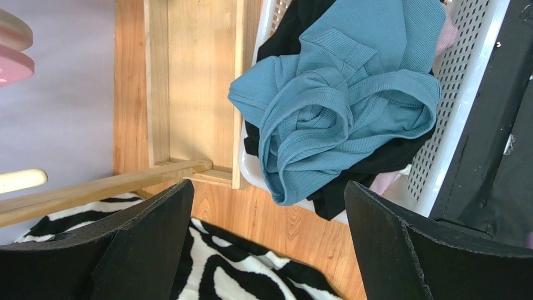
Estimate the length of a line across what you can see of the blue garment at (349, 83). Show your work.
Real size ≈ 22.8 cm
Endpoints: (259, 132), (438, 35)
Size in the image = √((438 − 259)² + (132 − 35)²) = 204 px
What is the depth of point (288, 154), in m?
0.310
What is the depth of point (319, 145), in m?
0.314
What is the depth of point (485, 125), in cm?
35.6
